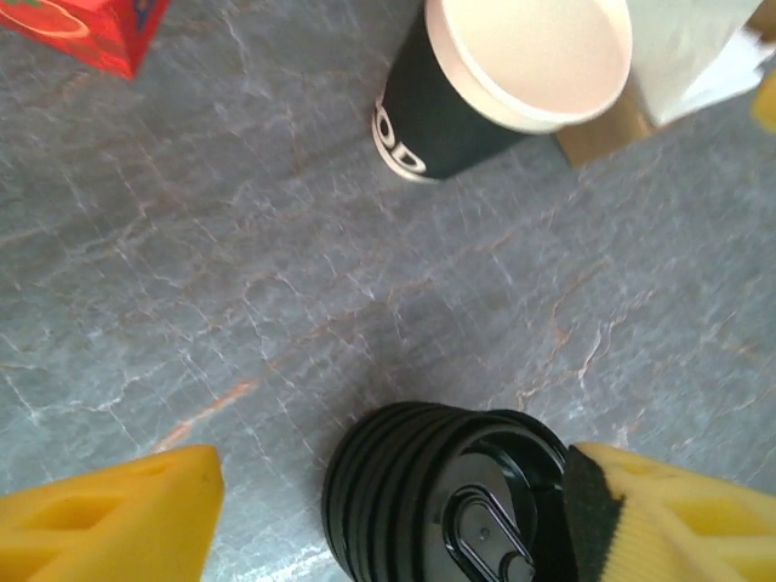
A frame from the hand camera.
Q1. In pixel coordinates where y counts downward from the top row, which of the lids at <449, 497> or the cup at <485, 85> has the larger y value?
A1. the lids

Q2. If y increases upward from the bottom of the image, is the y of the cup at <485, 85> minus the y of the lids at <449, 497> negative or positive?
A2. positive

